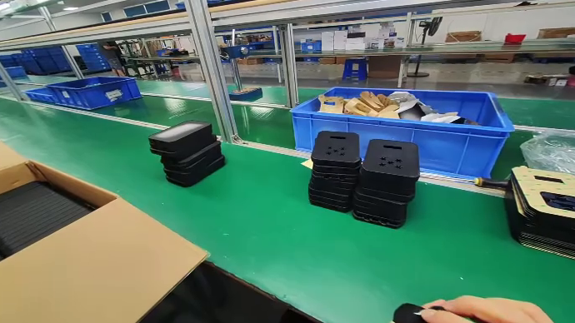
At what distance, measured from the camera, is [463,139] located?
1.823 ft

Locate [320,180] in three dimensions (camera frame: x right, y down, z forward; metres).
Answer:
(0.062, 0.046, 0.520)

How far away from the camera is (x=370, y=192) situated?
481 mm

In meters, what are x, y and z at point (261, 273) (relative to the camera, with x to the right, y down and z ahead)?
(-0.041, 0.221, 0.443)

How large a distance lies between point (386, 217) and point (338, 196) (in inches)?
3.55

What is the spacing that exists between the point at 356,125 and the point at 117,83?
5.303 ft

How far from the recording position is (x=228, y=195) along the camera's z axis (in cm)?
61.6

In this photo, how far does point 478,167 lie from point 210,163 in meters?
0.618

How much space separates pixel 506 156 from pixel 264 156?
0.740 meters

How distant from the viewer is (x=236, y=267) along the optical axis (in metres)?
0.456

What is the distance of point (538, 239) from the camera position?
45.7cm

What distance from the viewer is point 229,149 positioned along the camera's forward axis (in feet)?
2.671

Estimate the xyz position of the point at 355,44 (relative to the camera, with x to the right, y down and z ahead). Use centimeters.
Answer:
(100.1, -224.8, 350.5)

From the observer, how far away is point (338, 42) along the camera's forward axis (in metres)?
3.777

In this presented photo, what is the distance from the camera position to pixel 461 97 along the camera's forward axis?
31.17 inches

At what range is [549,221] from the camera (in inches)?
16.70

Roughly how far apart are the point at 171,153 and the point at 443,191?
1.968ft
